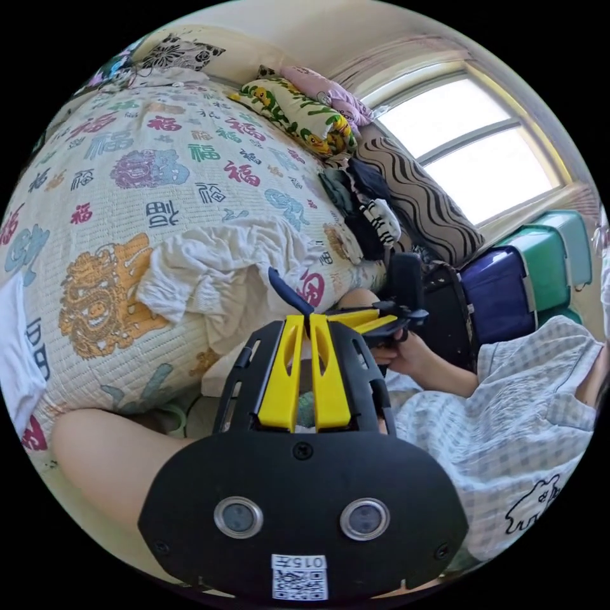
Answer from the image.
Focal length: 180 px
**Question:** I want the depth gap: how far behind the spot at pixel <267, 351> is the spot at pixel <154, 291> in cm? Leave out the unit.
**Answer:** 14.4

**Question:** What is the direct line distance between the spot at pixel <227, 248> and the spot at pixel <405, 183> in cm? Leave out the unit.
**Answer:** 130.6

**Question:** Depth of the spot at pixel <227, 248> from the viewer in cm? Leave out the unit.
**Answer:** 35.5

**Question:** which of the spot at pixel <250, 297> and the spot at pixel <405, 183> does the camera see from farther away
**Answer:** spot at pixel <405, 183>

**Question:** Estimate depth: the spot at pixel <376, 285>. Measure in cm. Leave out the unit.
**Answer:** 101.1

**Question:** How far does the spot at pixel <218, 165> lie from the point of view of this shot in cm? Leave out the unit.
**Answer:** 40.6

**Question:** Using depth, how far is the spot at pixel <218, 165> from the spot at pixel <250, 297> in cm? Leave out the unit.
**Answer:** 46.0

